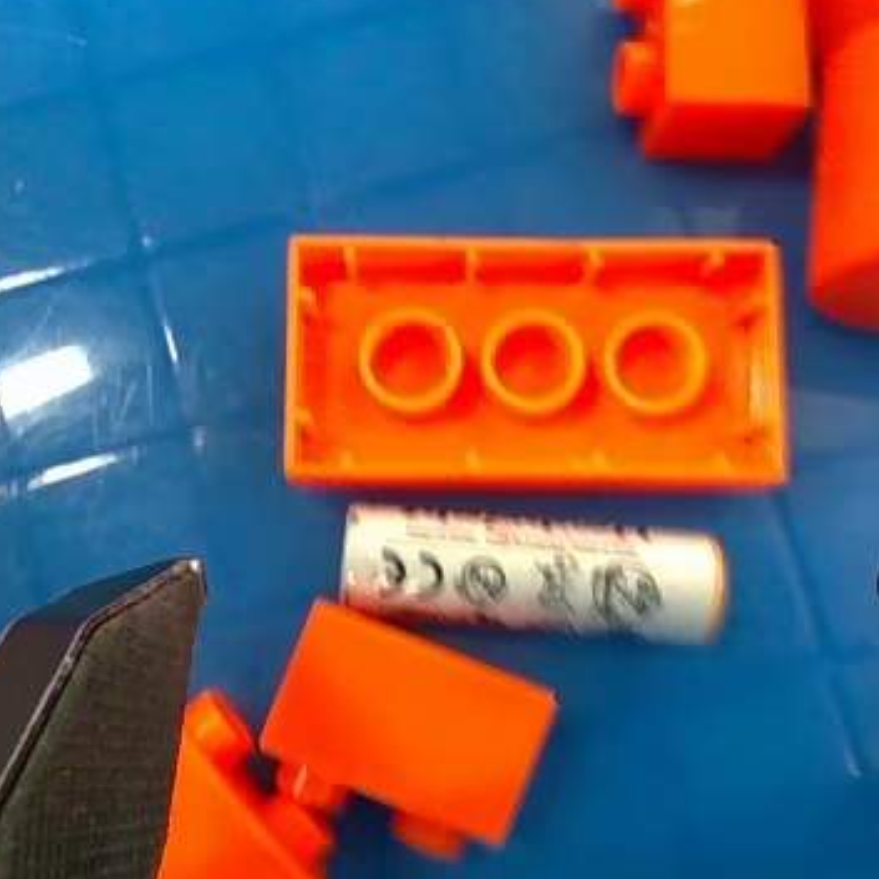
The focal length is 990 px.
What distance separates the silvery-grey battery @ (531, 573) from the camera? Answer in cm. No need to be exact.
12 centimeters.
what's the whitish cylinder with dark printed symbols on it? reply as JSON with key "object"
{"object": "battery"}
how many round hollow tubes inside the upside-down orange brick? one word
Three
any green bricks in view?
No, no green ones
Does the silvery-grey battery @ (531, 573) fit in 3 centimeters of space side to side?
Yes
